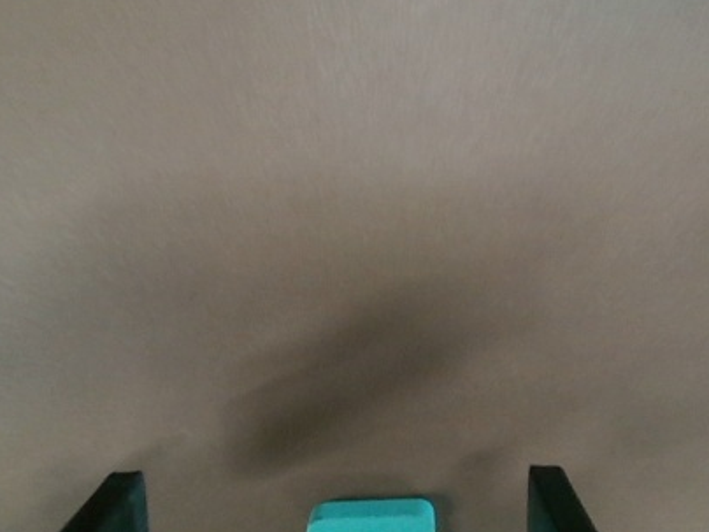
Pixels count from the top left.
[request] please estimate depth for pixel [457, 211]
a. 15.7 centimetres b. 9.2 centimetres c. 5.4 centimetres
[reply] a
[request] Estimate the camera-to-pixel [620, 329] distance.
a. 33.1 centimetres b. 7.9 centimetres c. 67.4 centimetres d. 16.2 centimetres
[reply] d
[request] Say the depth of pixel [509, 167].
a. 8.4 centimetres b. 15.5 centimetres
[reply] b
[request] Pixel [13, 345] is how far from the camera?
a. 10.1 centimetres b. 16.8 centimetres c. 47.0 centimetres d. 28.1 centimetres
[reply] b
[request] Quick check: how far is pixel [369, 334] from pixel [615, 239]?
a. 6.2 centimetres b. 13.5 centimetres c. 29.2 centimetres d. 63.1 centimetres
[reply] a
